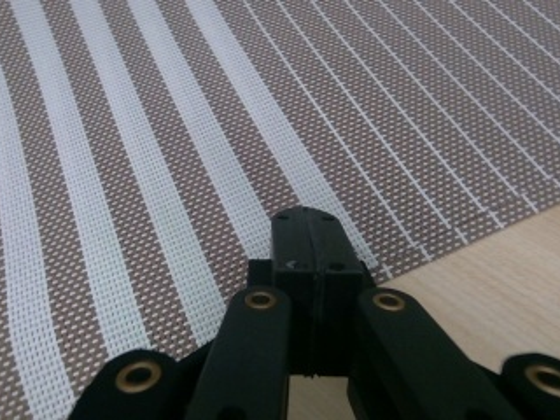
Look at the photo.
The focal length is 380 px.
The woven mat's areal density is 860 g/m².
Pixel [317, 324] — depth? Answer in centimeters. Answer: 7.7cm
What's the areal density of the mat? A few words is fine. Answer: 860 g/m²
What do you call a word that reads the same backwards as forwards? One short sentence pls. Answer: It's called a palindrome.
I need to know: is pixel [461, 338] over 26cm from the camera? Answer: Nope
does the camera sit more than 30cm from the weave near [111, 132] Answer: Nope
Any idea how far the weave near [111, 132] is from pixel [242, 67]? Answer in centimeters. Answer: 5.6cm
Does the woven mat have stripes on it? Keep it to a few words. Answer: Yes, it has stripes.
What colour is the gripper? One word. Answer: Black
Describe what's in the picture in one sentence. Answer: A dark gripper with brass-coloured rings at its joints is over a brown and white striped woven mat on a pale wood-look surface.
